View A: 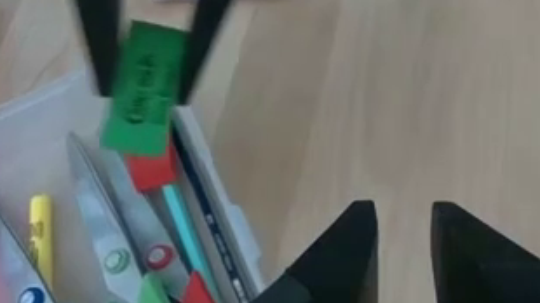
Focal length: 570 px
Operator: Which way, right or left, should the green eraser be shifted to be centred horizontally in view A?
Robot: right
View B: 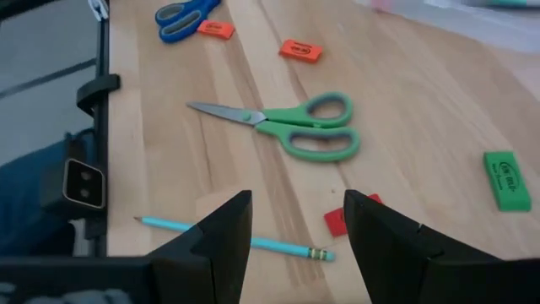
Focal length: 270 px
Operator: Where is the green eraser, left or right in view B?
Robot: right
